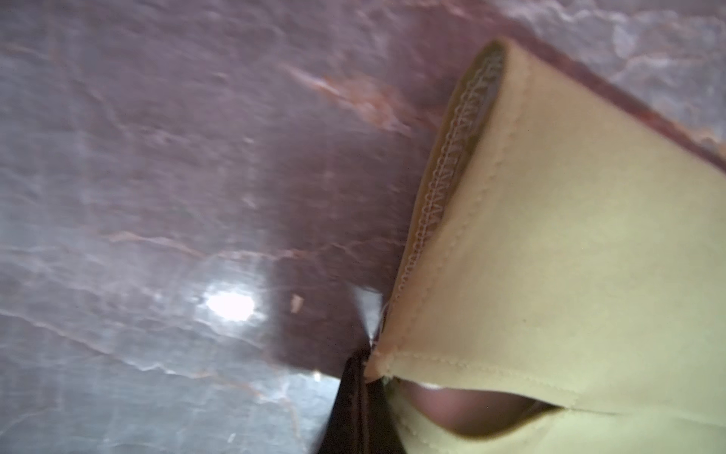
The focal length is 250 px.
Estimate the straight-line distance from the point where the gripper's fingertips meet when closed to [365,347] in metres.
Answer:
0.009

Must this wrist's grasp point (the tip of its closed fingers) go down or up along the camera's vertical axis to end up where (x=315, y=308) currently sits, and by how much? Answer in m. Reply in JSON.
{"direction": "up", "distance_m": 0.024}

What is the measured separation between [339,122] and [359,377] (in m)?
0.074

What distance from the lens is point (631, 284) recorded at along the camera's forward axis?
75mm

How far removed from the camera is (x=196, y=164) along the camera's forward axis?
0.242 ft

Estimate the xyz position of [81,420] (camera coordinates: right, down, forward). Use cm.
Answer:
(-9.7, 6.4, 8.8)

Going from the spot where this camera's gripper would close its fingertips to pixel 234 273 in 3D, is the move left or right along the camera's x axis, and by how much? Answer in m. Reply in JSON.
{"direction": "left", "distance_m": 0.040}

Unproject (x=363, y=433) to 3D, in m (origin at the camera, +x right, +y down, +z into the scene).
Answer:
(0.001, 0.048, 0.063)

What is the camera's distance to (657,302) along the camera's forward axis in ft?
0.262

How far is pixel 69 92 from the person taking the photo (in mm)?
66

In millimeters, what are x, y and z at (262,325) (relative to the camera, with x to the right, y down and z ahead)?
(-34, 32, 88)

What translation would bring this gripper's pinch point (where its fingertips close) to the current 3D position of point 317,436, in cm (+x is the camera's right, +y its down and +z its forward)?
(-1.7, 2.9, 0.9)

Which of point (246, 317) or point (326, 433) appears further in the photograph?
point (246, 317)

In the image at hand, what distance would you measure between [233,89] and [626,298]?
0.128 metres

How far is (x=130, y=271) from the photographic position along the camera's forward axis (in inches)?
3.09

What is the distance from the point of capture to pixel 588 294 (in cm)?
7.3

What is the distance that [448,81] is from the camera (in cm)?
7.7

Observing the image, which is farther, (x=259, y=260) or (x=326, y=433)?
(x=259, y=260)

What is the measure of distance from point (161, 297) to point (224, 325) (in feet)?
0.069

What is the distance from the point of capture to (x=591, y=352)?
0.081 meters

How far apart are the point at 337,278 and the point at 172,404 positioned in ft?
0.240

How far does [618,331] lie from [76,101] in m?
0.167

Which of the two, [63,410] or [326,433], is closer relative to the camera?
[326,433]

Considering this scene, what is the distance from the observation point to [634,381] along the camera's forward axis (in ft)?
0.297
